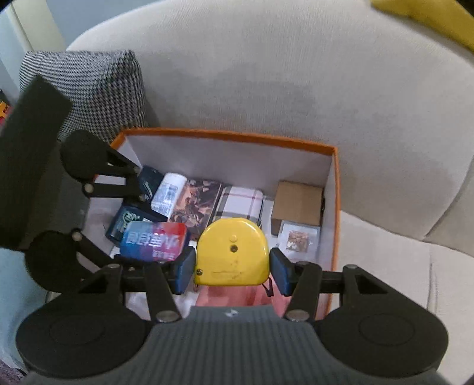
Seen in the photo, is the grey sofa cushion at (x=102, y=84) positioned left or right of the yellow plastic tape measure at (x=233, y=248)? -> Left.
Is the grey sofa cushion at (x=102, y=84) down or up from the yellow plastic tape measure at (x=233, y=248) as it appears in the image? -> Up.
Does the yellow plastic tape measure at (x=233, y=248) measure more than 0.078 m in width? -> No.
i need to know: does the yellow plastic tape measure at (x=233, y=248) go farther from the camera or closer to the camera when it's moved to the grey sofa cushion at (x=102, y=84)? -> Farther.
